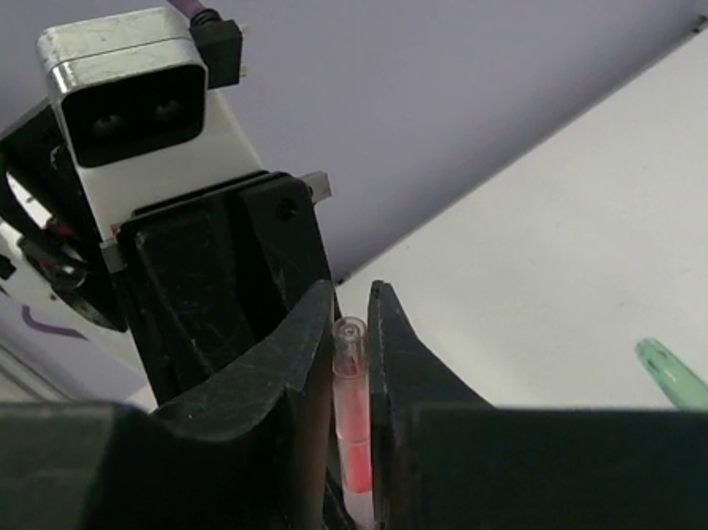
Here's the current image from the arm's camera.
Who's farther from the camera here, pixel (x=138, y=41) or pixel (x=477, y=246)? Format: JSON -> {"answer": "pixel (x=477, y=246)"}
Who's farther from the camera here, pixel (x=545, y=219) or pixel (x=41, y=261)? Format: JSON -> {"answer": "pixel (x=545, y=219)"}
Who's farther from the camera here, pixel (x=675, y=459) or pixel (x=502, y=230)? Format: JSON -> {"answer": "pixel (x=502, y=230)"}
